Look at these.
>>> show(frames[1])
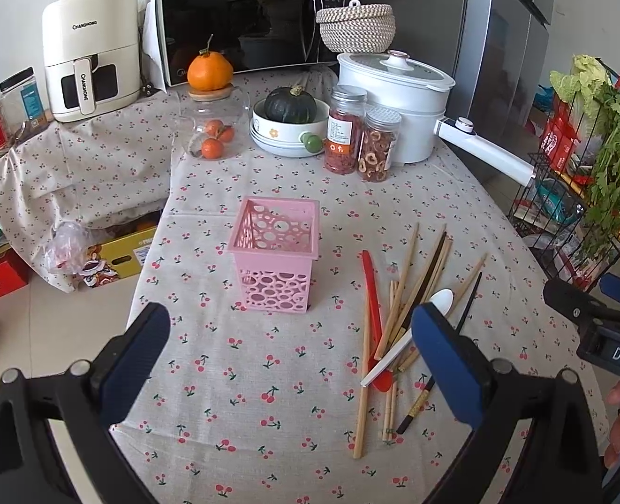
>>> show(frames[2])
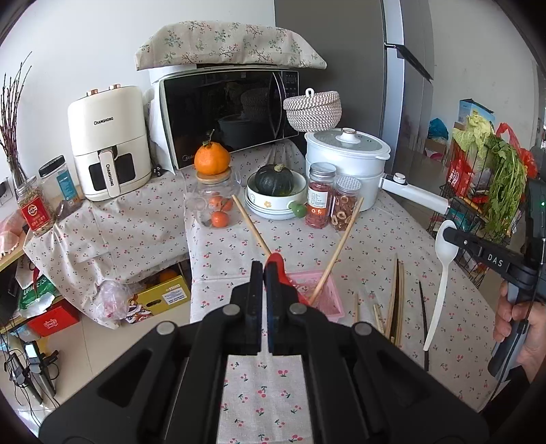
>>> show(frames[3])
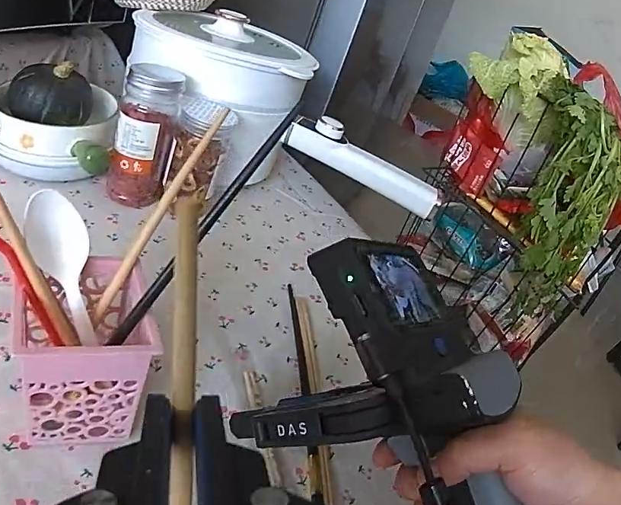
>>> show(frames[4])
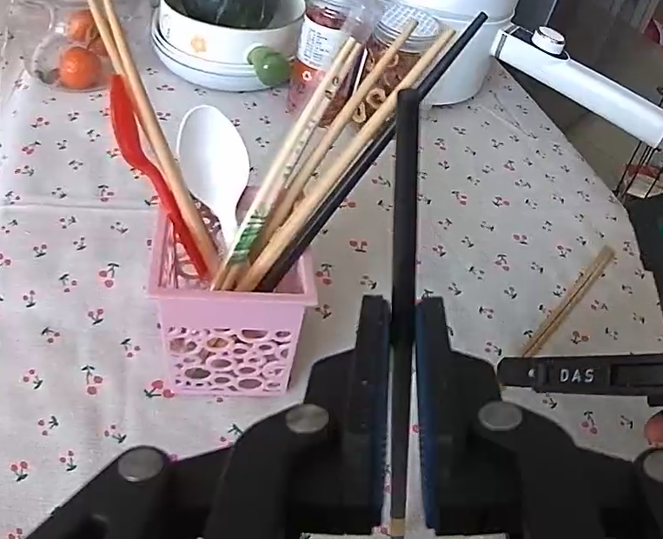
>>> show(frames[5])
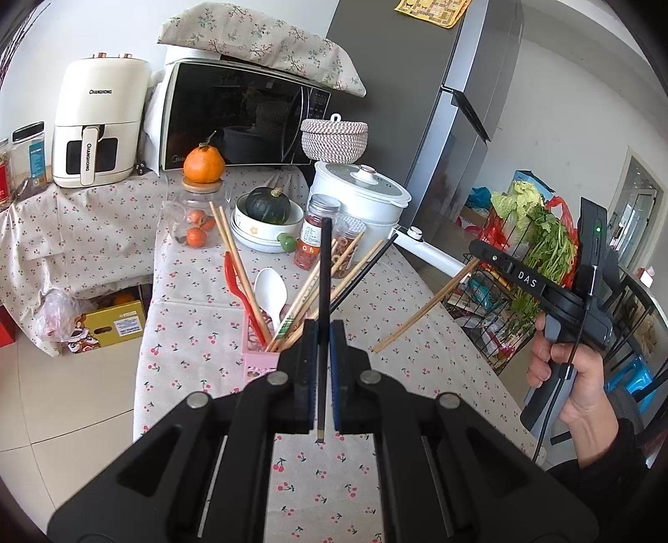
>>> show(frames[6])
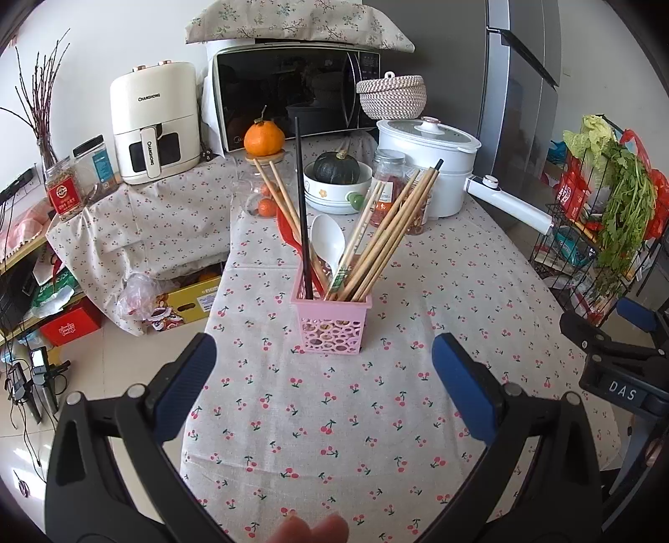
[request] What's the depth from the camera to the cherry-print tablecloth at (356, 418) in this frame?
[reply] Roughly 9.3 inches.
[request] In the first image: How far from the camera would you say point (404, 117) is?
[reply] It's 16.9 inches away.
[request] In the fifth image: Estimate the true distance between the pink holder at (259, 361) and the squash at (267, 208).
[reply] approx 13.3 inches
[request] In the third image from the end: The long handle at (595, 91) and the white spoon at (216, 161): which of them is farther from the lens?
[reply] The long handle is further.
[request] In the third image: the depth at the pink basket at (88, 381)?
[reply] Close to 8.6 inches.
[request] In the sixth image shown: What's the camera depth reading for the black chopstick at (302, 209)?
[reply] 9.3 inches from the camera.
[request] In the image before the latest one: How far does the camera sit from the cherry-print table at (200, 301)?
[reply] That's 14.6 inches.
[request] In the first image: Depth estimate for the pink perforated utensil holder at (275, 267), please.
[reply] Looks like 9.9 inches.
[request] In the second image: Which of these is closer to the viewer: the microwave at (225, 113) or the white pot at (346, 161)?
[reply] The white pot, by the look of it.
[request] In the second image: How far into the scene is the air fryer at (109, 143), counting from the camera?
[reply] Looks like 15.5 inches.
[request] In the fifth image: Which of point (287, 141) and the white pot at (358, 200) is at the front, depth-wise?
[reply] Pretty sure it's the white pot at (358, 200).
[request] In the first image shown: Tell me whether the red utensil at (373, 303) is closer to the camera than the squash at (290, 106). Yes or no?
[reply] Yes
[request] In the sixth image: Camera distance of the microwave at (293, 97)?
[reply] That's 20.6 inches.
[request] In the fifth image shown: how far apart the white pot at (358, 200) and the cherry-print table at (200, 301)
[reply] Around 13.5 inches, point to point.
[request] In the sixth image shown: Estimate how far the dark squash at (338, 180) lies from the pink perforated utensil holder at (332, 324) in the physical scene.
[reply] It's about 12.9 inches.
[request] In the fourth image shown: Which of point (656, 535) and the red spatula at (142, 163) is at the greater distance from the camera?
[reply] The red spatula at (142, 163) is the farther one.
